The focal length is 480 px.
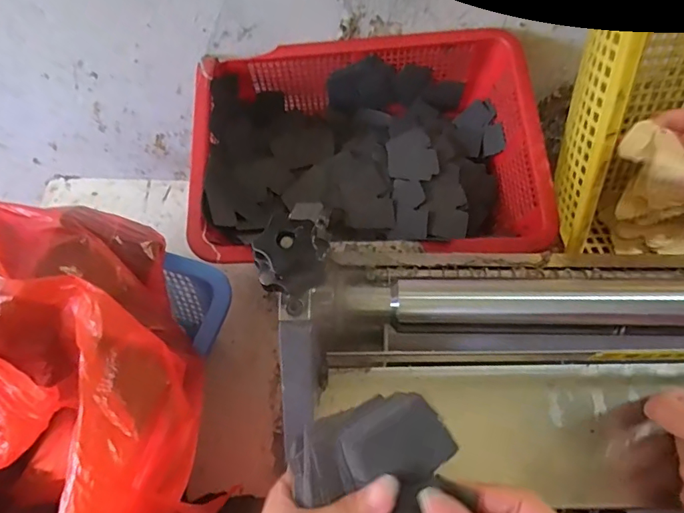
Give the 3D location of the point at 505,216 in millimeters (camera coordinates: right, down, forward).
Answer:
(200, -50, 592)

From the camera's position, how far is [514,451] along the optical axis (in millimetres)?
363

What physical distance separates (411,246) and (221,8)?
0.356 meters

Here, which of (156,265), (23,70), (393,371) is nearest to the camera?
(393,371)

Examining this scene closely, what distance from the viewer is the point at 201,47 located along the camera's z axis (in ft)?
1.996

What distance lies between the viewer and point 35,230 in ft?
1.392

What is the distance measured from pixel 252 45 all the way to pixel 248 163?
0.151m

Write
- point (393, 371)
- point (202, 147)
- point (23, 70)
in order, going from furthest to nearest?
point (23, 70) → point (202, 147) → point (393, 371)

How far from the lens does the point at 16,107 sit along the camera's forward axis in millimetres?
701

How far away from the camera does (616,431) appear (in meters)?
0.355

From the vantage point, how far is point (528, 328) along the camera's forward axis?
37.0 centimetres

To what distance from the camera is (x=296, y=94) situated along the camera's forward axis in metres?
0.670

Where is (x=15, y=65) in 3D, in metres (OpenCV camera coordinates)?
(-0.419, -0.245, 0.619)

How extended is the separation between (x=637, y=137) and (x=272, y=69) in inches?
17.17

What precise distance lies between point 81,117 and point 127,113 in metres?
0.068

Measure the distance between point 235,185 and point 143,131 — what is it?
0.279m

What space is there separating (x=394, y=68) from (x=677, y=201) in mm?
384

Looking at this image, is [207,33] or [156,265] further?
[207,33]

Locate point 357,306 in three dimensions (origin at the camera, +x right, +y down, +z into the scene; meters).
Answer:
(0.012, 0.037, 0.362)

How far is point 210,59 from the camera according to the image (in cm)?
61.8

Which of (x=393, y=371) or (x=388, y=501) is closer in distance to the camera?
(x=388, y=501)

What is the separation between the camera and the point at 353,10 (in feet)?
1.895
